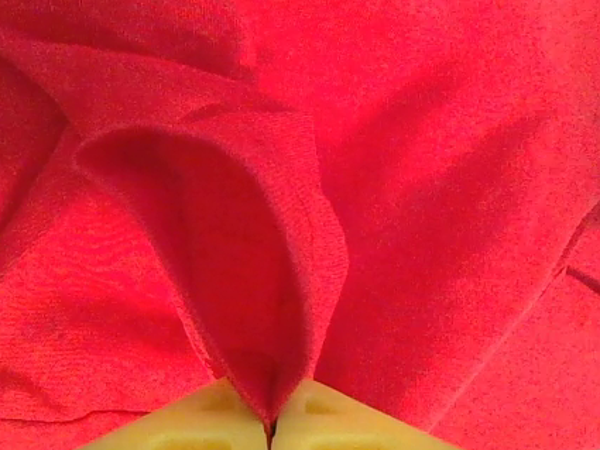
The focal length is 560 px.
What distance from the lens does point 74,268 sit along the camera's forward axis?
12.0 cm

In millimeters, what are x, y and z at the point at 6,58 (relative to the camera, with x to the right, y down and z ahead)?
(-58, -33, 105)

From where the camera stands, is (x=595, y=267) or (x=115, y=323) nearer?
(x=115, y=323)

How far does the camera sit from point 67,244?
0.384 ft

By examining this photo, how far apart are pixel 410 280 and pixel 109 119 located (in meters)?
0.10

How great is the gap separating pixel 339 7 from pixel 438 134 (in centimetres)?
5.2

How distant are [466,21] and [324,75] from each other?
0.05 m

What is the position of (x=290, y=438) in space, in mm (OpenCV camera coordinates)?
(-1, 27, 71)

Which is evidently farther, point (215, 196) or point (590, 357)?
point (590, 357)

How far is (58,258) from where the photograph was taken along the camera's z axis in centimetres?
11.7

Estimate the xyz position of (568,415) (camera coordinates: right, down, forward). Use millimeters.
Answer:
(120, 85, 258)

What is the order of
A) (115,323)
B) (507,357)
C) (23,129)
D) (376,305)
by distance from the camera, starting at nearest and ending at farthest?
1. (23,129)
2. (115,323)
3. (376,305)
4. (507,357)

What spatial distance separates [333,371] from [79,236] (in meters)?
0.08

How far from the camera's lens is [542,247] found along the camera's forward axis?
0.594 ft

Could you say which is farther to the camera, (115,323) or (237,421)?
(115,323)

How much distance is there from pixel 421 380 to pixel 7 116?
130mm

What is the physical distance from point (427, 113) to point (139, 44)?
0.299 feet

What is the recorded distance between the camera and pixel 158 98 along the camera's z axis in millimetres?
112

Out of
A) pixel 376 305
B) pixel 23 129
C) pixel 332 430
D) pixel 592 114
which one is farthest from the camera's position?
pixel 592 114

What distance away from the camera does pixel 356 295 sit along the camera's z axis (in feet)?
0.55

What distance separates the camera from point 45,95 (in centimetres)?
11.3

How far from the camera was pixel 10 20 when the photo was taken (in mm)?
103

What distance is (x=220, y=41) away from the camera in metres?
0.12
